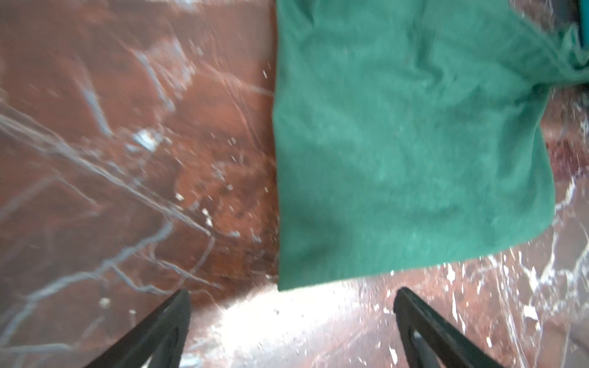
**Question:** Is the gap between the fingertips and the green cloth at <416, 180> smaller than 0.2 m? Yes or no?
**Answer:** yes

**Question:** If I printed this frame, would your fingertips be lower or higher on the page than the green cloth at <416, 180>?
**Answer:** lower

